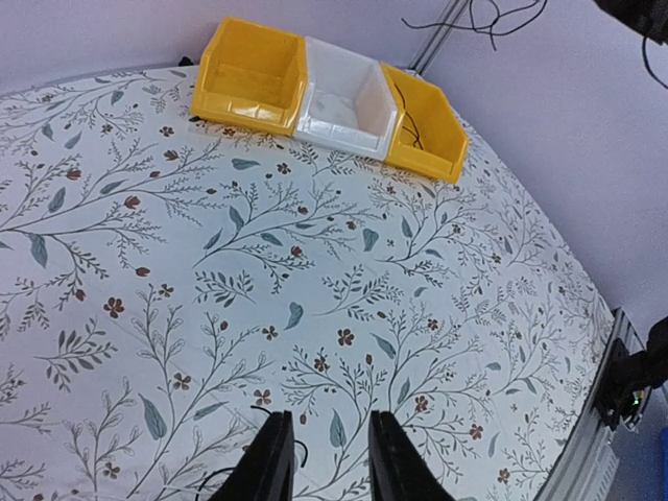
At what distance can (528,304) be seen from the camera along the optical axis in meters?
0.444

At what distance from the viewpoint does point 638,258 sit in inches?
20.39

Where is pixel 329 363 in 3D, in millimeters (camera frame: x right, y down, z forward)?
(-1, 100, 290)

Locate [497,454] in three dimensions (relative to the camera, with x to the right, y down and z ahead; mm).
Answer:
(171, 215, 296)

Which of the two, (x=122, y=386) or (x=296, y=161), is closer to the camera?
(x=122, y=386)

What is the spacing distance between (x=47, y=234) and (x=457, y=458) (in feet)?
1.391

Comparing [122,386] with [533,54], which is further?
[533,54]

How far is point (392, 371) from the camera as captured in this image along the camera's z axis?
308 mm

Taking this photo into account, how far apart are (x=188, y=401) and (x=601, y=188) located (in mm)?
738

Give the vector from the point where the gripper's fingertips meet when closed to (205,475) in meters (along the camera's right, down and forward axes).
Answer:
(-0.088, 0.109, 0.109)

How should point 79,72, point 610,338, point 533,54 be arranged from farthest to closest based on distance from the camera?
point 533,54, point 610,338, point 79,72

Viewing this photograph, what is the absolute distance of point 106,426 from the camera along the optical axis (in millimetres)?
193

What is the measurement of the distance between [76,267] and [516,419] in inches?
18.12

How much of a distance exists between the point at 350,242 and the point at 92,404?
0.283 m

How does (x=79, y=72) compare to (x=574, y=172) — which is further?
(x=574, y=172)

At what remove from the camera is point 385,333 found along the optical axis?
1.078 ft

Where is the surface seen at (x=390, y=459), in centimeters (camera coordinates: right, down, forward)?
(1.3, 4.7, 6.8)

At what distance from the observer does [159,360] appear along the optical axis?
0.236 m

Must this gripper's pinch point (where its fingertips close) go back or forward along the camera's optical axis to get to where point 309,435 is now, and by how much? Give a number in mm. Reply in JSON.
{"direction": "forward", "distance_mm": 155}

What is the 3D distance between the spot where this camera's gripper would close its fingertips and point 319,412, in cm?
18.7

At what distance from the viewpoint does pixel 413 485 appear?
58mm

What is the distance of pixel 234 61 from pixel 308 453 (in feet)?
1.632

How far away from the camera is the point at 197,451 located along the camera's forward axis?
21.1 centimetres

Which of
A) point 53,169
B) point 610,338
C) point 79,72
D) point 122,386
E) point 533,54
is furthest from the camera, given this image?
point 533,54

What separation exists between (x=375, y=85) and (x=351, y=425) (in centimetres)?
42.8

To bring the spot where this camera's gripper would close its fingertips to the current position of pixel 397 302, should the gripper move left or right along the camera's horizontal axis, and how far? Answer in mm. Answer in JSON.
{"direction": "right", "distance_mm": 67}

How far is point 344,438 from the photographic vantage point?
0.257 m
